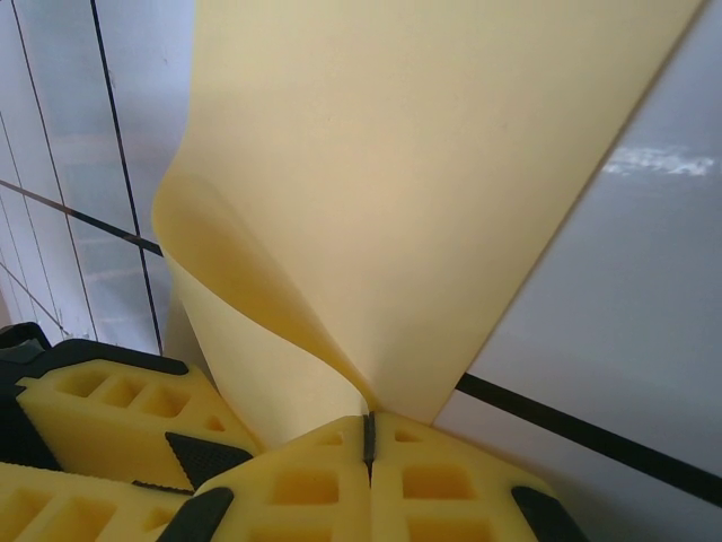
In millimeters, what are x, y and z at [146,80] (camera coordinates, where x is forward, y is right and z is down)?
(129, -62, -57)

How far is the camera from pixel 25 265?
37.4 cm

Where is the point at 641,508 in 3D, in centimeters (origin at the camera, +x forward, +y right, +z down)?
(6.0, 3.8, 3.2)

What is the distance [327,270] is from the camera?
0.306 ft

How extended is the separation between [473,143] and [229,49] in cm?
6.4

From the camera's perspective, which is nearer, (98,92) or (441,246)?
(441,246)

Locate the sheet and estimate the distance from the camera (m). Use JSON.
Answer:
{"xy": [395, 169], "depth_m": 0.074}

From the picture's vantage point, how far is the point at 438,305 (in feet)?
0.247

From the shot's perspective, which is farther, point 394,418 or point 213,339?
point 213,339

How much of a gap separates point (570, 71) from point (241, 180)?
76 millimetres

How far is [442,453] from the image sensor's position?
0.238 feet

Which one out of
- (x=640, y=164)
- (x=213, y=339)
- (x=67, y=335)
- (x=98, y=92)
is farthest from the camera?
(x=67, y=335)

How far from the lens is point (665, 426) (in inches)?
2.18

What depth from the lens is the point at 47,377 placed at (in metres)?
0.117

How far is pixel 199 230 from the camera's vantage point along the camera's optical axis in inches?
4.75

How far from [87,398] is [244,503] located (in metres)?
0.075

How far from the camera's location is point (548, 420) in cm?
6.6

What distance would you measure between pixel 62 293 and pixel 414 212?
305 millimetres
